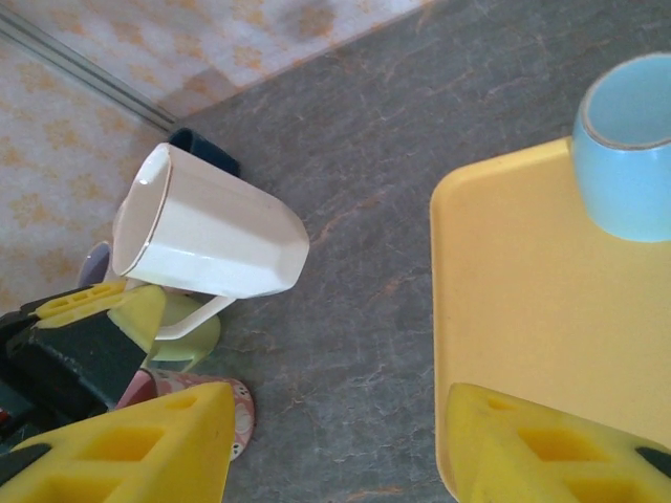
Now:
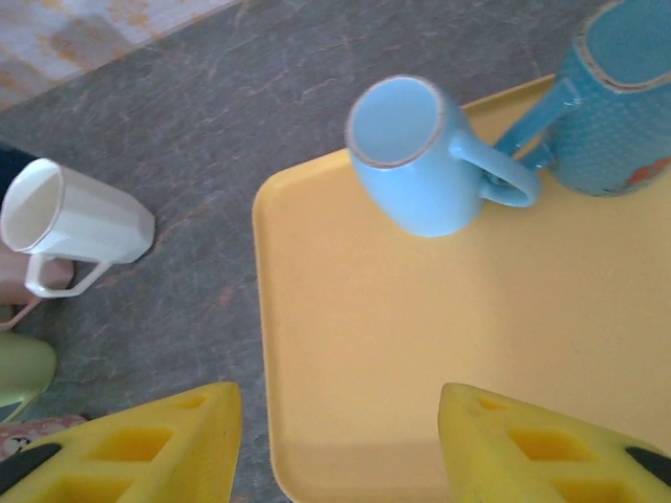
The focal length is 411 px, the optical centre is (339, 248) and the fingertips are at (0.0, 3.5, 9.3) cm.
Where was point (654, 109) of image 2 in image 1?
out of view
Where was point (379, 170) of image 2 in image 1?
[619, 152]
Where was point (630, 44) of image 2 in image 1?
out of view
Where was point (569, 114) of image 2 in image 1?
out of view
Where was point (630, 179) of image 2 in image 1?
out of view
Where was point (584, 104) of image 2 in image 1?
out of view
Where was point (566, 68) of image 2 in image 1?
out of view
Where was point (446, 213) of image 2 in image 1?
out of view
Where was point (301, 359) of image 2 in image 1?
[473, 357]
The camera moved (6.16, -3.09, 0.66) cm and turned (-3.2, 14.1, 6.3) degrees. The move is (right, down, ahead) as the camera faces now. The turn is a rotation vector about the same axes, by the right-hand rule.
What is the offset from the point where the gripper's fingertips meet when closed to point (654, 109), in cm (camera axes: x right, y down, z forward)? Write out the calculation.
Match in image 1: out of view, so can't triangulate
Estimated depth ≈ 18.6 cm
Right of the camera ≈ 14.4 cm
Down from the camera ≈ -6.4 cm
From the fingertips = (right, down, depth) - fingertips = (14.4, -6.4, 18.6) - (0.0, 3.5, 9.3) = (14.4, -9.9, 9.3) cm
Between the fingers? no
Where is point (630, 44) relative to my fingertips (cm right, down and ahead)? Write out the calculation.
Match in image 1: out of view, so can't triangulate
Estimated depth ≈ 18.3 cm
Right of the camera ≈ 13.1 cm
Down from the camera ≈ -9.2 cm
From the fingertips = (right, down, depth) - fingertips = (13.1, -9.2, 18.3) - (0.0, 3.5, 9.3) = (13.1, -12.7, 9.0) cm
Between the fingers? no
